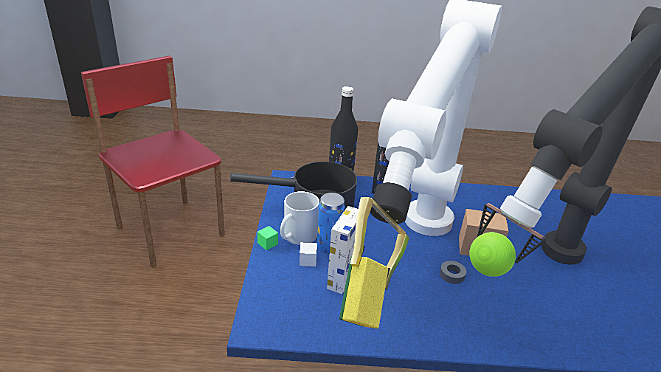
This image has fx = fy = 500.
Q1. How far is the box @ (341,249) from where the picture was taken? Reply in plain English.
A1. The z-distance from the camera to the box @ (341,249) is 40.8 inches.

Q2. Is the sponge @ (364,294) further away from the camera than the cube @ (307,254)? Reply YES or NO.
A2. NO

Q3. What distance separates the spot at (257,235) from the camera? Reply in plain English.
A3. From the lens, the spot at (257,235) is about 47.9 inches away.

Q4. From the camera, how far is the spot at (341,179)? Reply in plain English.
A4. In this image, the depth of the spot at (341,179) is roughly 55.7 inches.

Q5. Is the spot at (251,246) nearer to the camera than the spot at (542,341), or the other way round? Reply in plain English.
A5. From the camera's viewpoint, the closer of the spot at (542,341) and the spot at (251,246) is the spot at (542,341).

Q6. What's the distance between the cube @ (307,254) and the box @ (341,249)? Reply in plain English.
A6. The distance of the cube @ (307,254) from the box @ (341,249) is about 5.5 inches.

Q7. what is distance of the spot at (494,228) to the camera
Reply in plain English.
A7. The distance between the lens and the spot at (494,228) is 46.6 inches.

Q8. The spot at (649,346) — depth? Reply in plain English.
A8. The distance between the lens and the spot at (649,346) is 40.4 inches.

